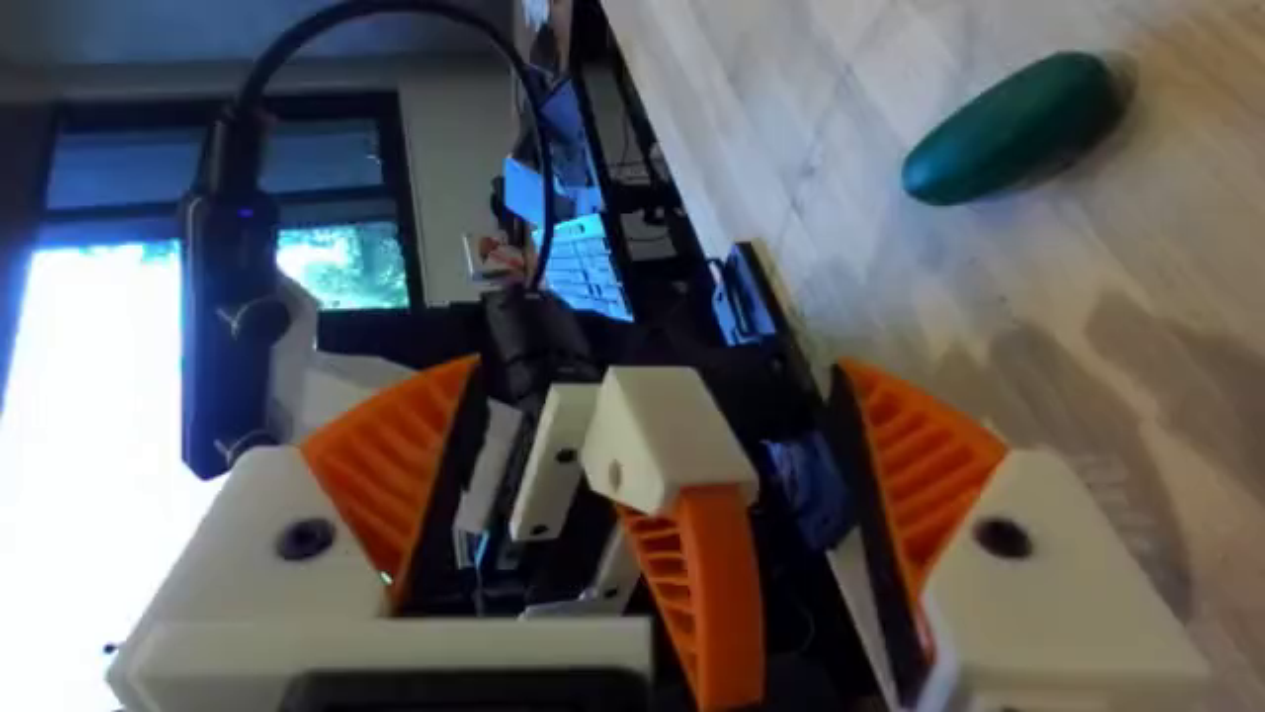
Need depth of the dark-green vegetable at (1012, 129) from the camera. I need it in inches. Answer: 9.3 in
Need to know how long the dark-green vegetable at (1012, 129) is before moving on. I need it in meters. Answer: 0.075 m
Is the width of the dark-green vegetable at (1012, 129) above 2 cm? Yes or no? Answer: Yes
